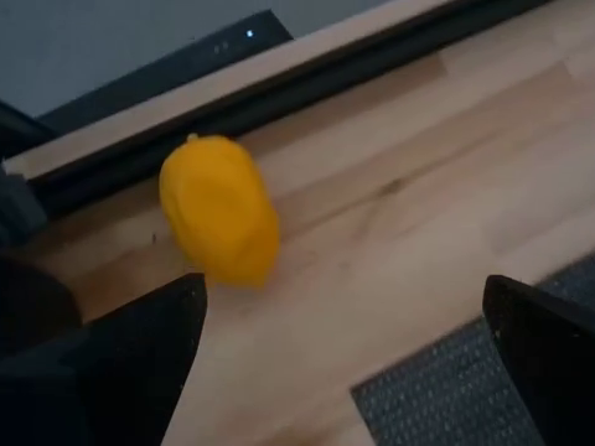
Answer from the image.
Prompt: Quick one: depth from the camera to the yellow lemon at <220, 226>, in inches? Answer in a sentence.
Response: The distance between the lens and the yellow lemon at <220, 226> is 7.3 in.

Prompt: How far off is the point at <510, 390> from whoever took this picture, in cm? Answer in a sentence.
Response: Seen from the camera, the point at <510, 390> lies at a depth of 23.2 cm.

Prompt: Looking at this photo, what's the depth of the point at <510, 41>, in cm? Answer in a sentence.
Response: The z-distance from the camera to the point at <510, 41> is 25.0 cm.

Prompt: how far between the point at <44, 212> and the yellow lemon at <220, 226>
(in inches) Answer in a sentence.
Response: The segment joining the point at <44, 212> and the yellow lemon at <220, 226> has a length of 3.9 in.

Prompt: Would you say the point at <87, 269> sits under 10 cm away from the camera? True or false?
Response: false

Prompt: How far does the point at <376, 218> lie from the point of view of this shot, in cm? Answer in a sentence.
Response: The point at <376, 218> is at a depth of 23.6 cm.

